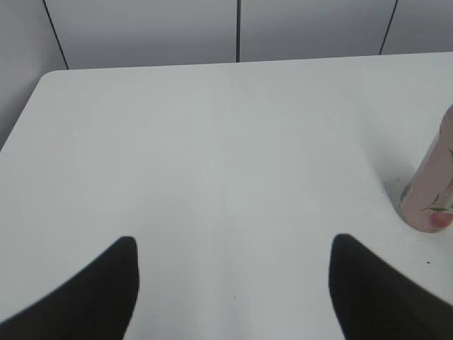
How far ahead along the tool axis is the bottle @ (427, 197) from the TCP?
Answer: about 0.241 m
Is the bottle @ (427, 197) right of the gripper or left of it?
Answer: right
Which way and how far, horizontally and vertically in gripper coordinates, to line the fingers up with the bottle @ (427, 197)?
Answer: 0.212 m right, 0.100 m down
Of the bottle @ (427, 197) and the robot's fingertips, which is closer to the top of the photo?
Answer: the bottle @ (427, 197)
